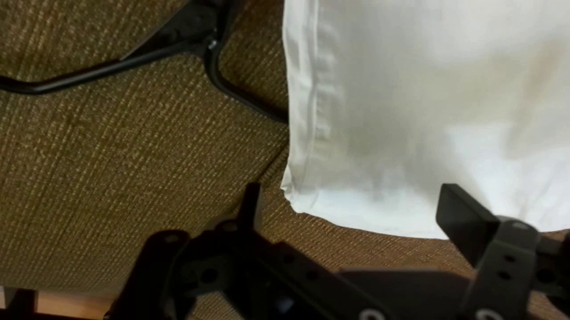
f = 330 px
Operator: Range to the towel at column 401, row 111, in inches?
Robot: Approx. 6.9 in
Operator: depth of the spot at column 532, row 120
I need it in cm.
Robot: Approx. 18.8 cm
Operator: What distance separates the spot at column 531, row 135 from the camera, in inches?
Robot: Approx. 7.6 in
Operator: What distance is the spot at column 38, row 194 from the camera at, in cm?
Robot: Approx. 20.8 cm
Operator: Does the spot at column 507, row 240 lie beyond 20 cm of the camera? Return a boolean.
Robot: False
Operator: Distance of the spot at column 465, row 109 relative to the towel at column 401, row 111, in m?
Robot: Approx. 0.040 m
